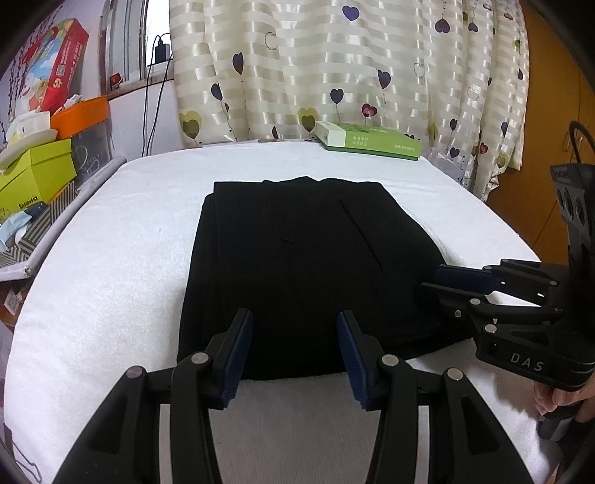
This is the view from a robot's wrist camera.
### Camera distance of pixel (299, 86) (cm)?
That's 48.9cm.

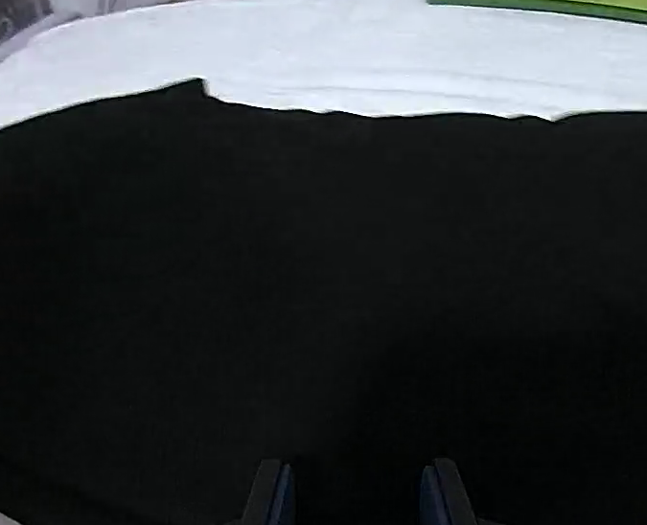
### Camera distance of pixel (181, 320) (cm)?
That's 18.1cm.

